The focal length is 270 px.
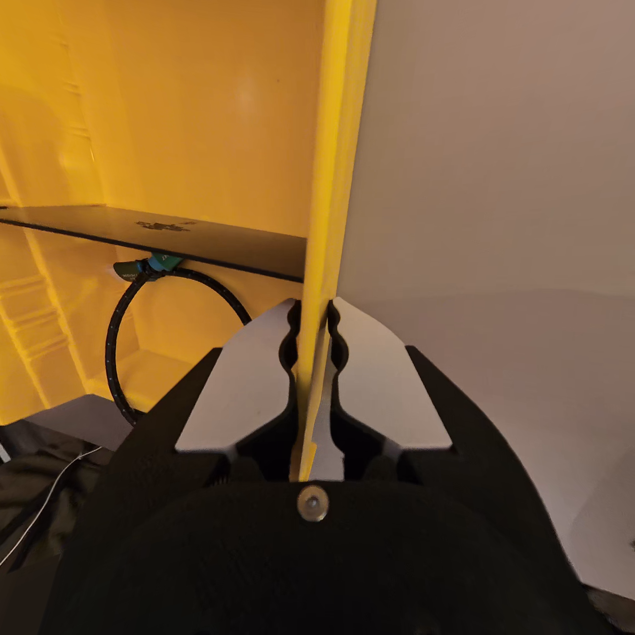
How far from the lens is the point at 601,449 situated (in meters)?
0.17

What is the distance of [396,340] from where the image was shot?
0.324 feet

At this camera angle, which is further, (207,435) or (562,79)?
(562,79)

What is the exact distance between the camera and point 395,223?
6.02 inches

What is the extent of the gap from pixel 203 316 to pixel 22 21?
18.5 cm

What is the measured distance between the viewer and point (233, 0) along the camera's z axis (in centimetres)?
13.2

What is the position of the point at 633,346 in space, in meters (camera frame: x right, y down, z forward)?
(0.170, 0.015, 0.144)

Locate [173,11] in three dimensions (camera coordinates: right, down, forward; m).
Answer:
(-0.075, -0.160, 0.139)

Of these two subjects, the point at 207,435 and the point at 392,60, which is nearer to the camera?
the point at 207,435

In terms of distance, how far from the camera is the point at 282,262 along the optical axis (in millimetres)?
118

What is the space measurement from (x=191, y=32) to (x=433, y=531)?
0.23 m

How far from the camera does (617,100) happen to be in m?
0.11

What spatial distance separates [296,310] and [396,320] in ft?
0.28

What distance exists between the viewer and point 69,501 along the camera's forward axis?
1.229ft

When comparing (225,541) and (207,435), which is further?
(207,435)

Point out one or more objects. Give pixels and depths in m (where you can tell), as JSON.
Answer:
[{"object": "green plug", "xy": [165, 263], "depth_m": 0.183}, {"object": "looped black cable", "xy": [113, 343]}, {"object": "black divider", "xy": [172, 230], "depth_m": 0.148}, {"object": "yellow bin wall", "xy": [343, 137]}]

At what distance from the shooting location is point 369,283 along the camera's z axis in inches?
6.77

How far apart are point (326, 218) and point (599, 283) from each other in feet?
0.50
